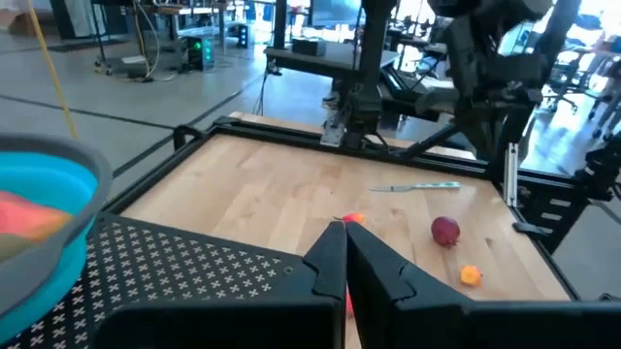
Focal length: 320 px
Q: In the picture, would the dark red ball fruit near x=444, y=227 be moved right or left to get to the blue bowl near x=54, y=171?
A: Left
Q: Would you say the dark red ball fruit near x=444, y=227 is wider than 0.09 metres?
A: No
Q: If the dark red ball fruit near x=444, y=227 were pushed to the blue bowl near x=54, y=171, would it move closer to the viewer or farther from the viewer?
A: Closer
